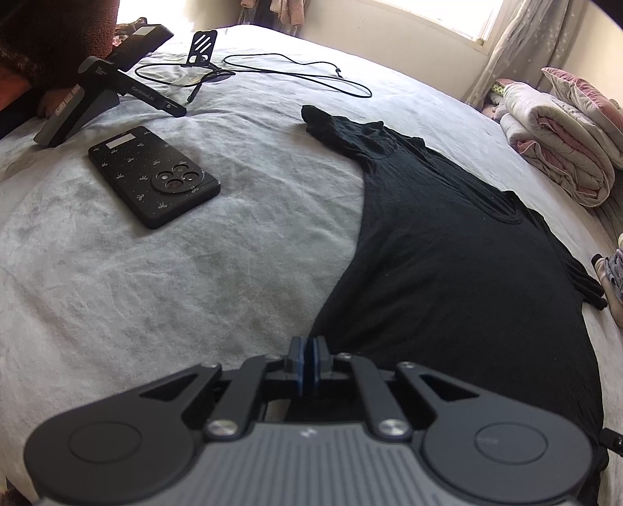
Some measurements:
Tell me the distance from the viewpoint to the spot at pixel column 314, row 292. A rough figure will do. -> 19 centimeters
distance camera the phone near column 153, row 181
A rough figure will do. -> 21 centimeters
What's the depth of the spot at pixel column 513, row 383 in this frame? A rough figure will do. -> 17 centimeters
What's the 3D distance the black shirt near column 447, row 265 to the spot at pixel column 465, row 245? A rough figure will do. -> 5 centimeters
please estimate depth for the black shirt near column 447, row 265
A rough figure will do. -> 24 centimeters
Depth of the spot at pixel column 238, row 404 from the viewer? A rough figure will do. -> 7 centimeters
